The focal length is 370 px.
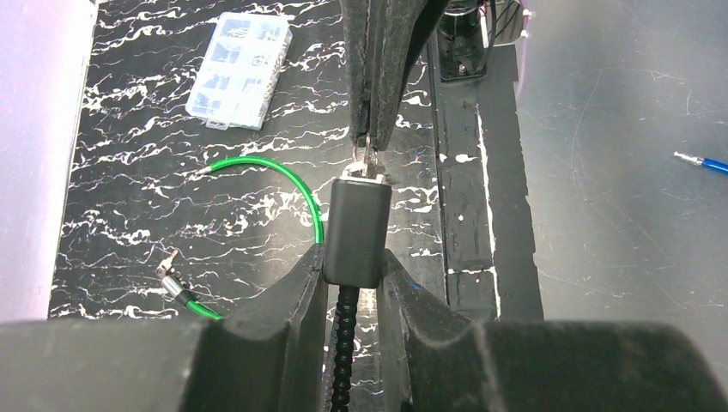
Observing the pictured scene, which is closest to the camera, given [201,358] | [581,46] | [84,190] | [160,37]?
[201,358]

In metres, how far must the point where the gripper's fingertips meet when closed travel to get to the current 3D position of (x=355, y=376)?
0.43

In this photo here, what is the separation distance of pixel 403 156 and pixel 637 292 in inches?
14.06

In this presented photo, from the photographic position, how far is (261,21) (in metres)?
0.65

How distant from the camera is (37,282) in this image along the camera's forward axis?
0.67 metres

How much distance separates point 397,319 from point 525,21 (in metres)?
0.65

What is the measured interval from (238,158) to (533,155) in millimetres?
469

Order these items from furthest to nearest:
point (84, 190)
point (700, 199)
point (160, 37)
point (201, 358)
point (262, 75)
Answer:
1. point (160, 37)
2. point (84, 190)
3. point (262, 75)
4. point (700, 199)
5. point (201, 358)

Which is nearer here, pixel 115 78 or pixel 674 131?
pixel 674 131

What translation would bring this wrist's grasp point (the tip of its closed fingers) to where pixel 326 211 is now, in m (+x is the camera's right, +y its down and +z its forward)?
(-0.046, -0.014, 0.433)

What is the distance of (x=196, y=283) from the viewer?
0.61 metres

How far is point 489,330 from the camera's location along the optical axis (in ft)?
0.12

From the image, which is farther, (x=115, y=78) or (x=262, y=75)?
(x=115, y=78)

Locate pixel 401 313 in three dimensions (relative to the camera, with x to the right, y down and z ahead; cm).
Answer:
(1.0, 2.3, 8.2)

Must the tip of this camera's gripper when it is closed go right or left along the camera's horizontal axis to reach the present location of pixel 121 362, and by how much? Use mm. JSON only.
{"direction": "left", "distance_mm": 18}

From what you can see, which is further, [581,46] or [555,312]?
[581,46]

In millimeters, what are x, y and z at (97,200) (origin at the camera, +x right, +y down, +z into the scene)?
(-490, -17, 692)

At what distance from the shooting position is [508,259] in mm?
506

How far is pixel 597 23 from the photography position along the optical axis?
0.55 meters

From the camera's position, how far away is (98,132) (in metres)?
0.73

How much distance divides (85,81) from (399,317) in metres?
0.95

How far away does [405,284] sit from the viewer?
101mm

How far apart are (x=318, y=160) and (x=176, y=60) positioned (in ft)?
1.25

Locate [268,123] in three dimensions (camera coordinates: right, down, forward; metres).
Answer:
(-0.154, -0.150, 0.644)

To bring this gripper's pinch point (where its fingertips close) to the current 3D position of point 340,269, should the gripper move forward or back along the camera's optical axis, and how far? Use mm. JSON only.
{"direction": "back", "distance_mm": 44}

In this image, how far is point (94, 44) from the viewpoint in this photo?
31.13 inches

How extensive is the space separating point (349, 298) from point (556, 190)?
495 mm
